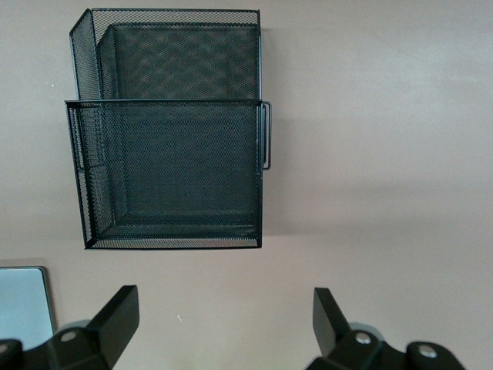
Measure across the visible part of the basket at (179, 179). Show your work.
Real size ~ 26.5 cm
Edge pixels: (70, 129), (269, 129)
Size in pixels = 269 - 70 = 199 px
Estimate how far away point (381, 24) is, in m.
0.498
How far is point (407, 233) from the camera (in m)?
0.576
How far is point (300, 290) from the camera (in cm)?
59.8
